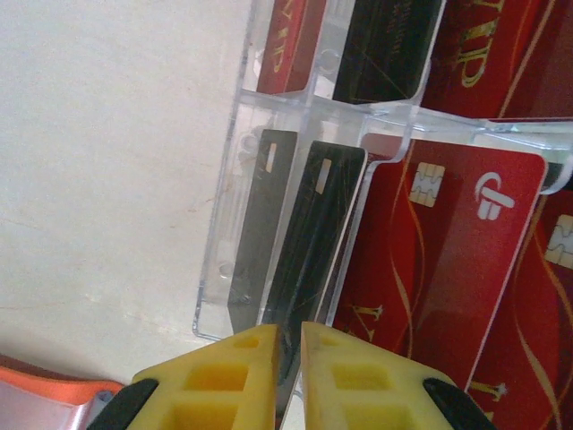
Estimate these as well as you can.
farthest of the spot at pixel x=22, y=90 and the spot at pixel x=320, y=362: the spot at pixel x=22, y=90
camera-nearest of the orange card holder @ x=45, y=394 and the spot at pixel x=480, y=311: the spot at pixel x=480, y=311
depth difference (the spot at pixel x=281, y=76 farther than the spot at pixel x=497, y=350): 4 centimeters
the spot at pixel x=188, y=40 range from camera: 15 centimeters
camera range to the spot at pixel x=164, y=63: 15 centimeters
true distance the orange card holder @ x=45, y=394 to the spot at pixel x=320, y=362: 17 centimeters
